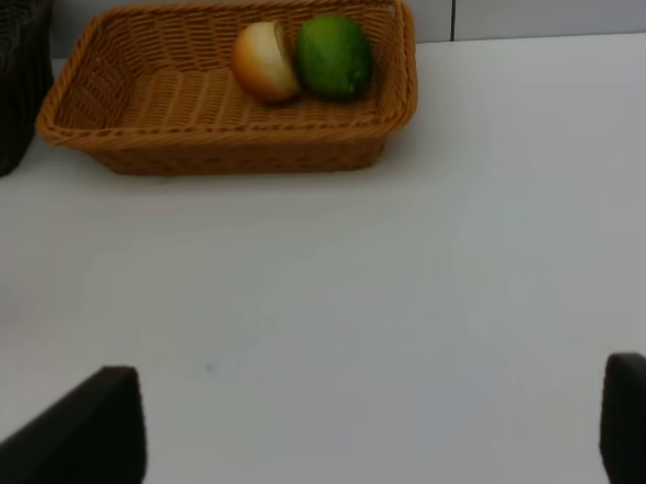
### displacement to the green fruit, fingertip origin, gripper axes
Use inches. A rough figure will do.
left: 1 / up: 0 / forward: 17

